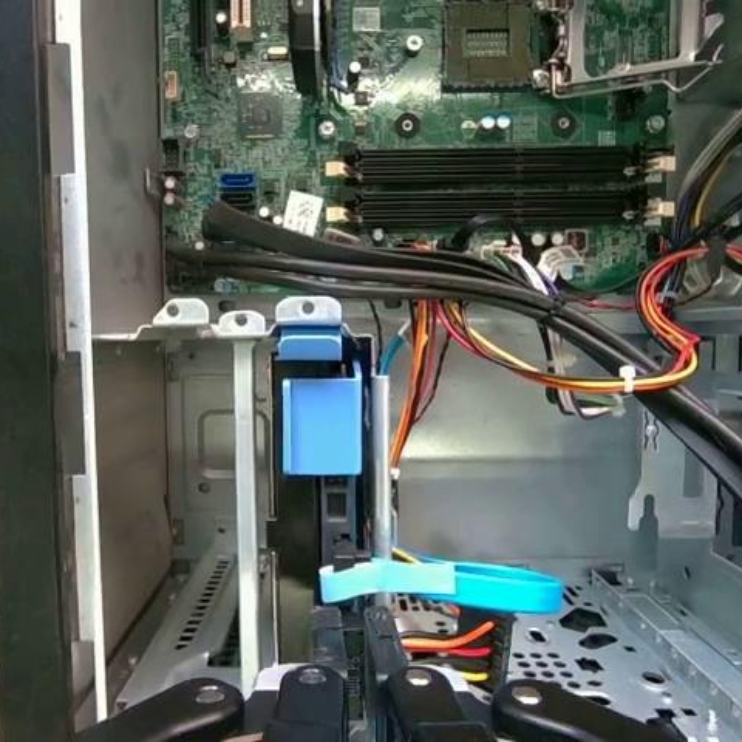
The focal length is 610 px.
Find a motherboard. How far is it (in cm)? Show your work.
Pixel: (394, 119)
Endpoints: (165, 140), (667, 144)
Size in pixels = √((667 - 165)² + (144 - 140)²) = 502 px
Actual size ≈ 24.1 cm
Distance = focal length × actual size / size in pixels = 610 × 24.1 / 502 = 29.3 cm
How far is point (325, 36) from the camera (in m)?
0.25
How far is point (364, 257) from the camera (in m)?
0.23
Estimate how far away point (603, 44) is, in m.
0.29
